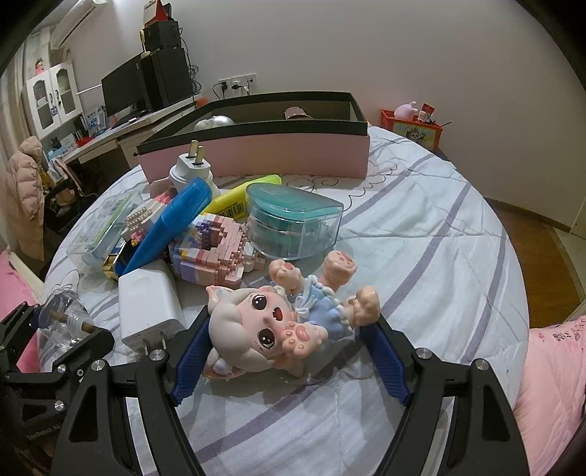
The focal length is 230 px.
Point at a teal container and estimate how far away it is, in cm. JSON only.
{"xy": [289, 223], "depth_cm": 12.5}
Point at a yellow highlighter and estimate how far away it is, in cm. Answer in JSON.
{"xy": [230, 204], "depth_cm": 17.3}
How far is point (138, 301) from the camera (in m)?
0.11
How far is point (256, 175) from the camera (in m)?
0.23
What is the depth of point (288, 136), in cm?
19.4
